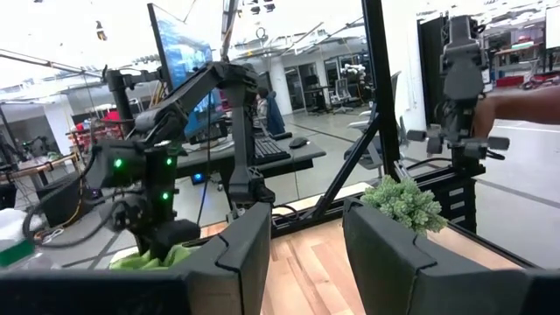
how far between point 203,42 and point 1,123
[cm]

449

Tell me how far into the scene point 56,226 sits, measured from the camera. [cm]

347

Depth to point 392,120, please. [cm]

70

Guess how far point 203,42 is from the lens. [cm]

133

